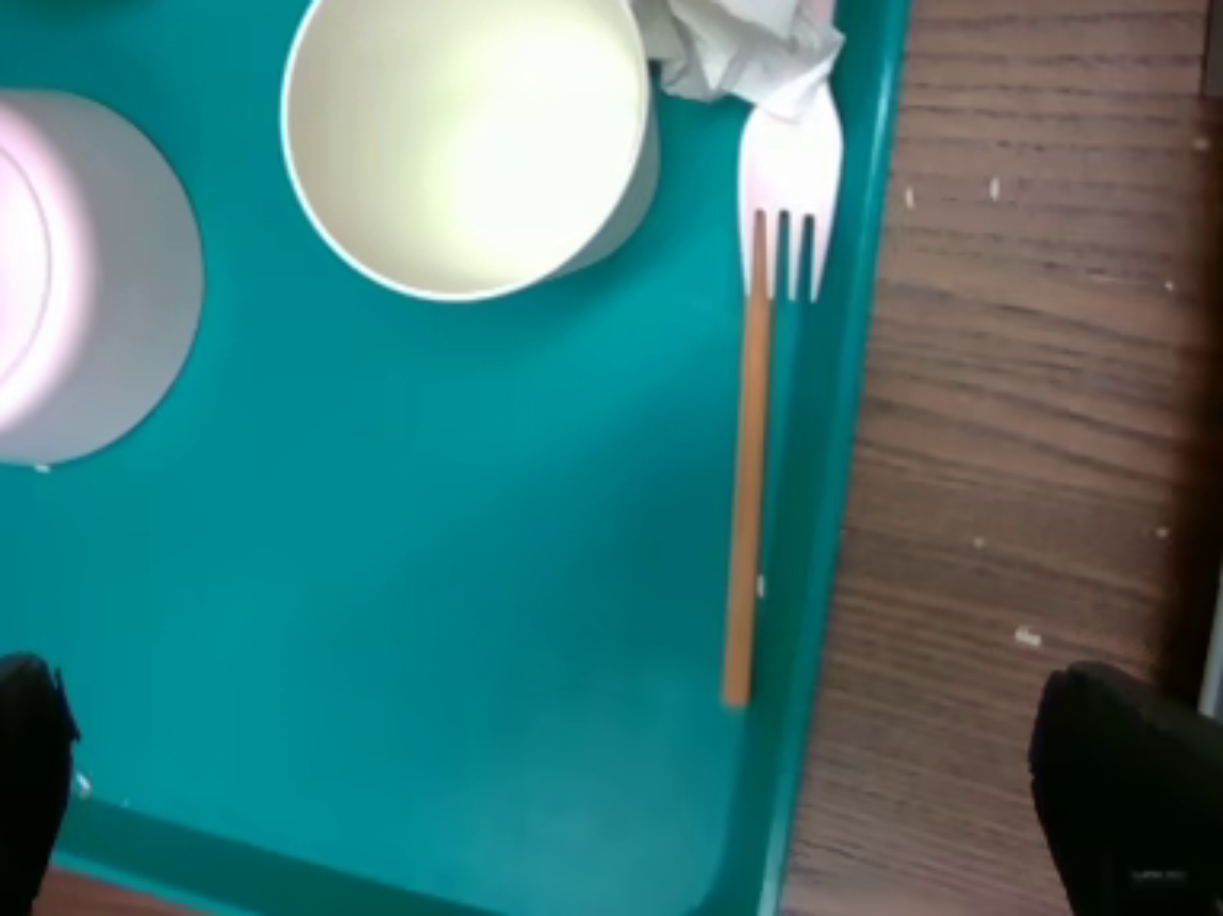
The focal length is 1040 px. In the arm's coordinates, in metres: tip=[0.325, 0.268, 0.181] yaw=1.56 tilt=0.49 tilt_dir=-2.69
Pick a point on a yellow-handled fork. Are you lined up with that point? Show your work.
Yellow-handled fork: pixel (748, 502)
Spot straight below the gripper: (714, 471)
Gap right in the picture ≈ 0.009 m
Gap up in the picture ≈ -0.008 m
Picture right, in the arm's axes = (cos(yaw), sin(yaw)) = (cos(1.56), sin(1.56)) = (0.011, 1.000)
Picture up, in the arm's axes = (-sin(yaw), cos(yaw)) = (-1.000, 0.011)
Move = gap right × picture right + gap up × picture up = 0.009 × (0.011, 1.000) + (-0.008) × (-1.000, 0.011) = (0.008, 0.009) m
New position = tip + move = (0.325, 0.268) + (0.008, 0.009) = (0.333, 0.277) m
Length of the move = √(0.008² + 0.009²) = 0.012 m
Lined up (within 0.02 m)? 0.012 < 0.02, so yes
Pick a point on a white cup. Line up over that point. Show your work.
White cup: pixel (467, 103)
Spot straight below the gripper: (714, 471)
Gap right in the picture ≈ -0.060 m
Gap up in the picture ≈ 0.094 m
Picture right, in the arm's axes = (cos(yaw), sin(yaw)) = (cos(1.56), sin(1.56)) = (0.011, 1.000)
Picture up, in the arm's axes = (-sin(yaw), cos(yaw)) = (-1.000, 0.011)
Move = gap right × picture right + gap up × picture up = -0.060 × (0.011, 1.000) + 0.094 × (-1.000, 0.011) = (-0.095, -0.059) m
New position = tip + move = (0.325, 0.268) + (-0.095, -0.059) = (0.230, 0.209) m
Length of the move = √((-0.095)² + (-0.059)²) = 0.112 m
Already lined up (within 0.02 m)? 0.112 ≥ 0.02, so no
